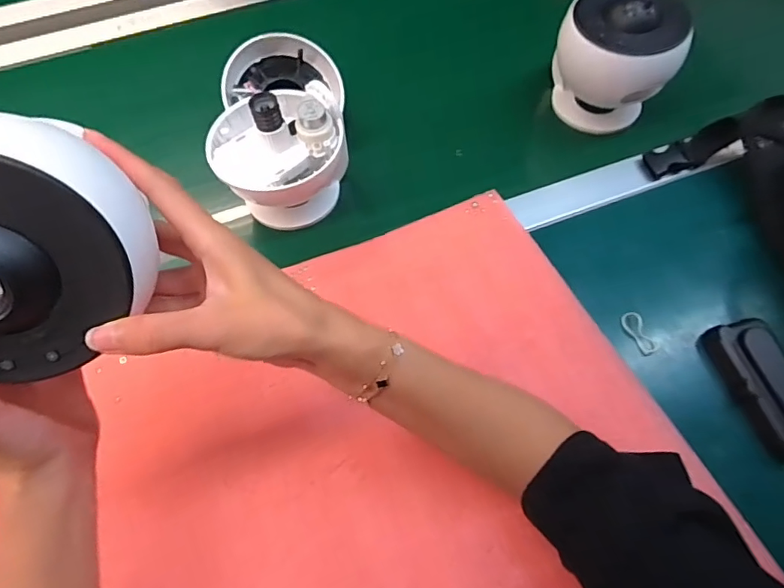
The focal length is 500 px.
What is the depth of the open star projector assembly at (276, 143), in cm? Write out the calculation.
Edges: (276, 32), (276, 230)
Actual size ≈ 18.9 cm
Apparent size = 230 − 32 = 198 px
Depth = focal length × actual size ÷ apparent size = 500 × 18.9 ÷ 198 = 47.7 cm
